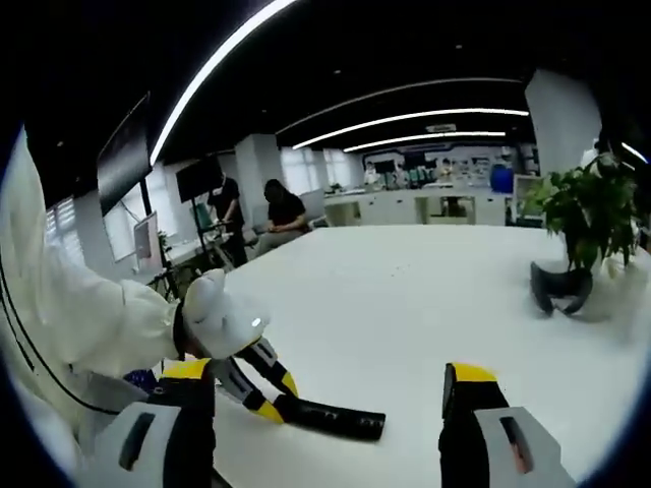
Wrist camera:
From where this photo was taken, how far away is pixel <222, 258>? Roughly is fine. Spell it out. Two hundred six centimetres.
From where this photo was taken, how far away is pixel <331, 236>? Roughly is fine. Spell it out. One hundred eleven centimetres.
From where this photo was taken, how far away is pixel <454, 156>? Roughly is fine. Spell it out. Three hundred seventy-seven centimetres.
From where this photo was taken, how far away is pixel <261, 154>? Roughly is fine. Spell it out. Three hundred twenty-three centimetres.
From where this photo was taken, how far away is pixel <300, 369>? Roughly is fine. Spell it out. Thirty-two centimetres.
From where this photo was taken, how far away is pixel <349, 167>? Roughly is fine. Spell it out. Four hundred ninety-six centimetres.
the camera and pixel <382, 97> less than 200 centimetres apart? Nope.
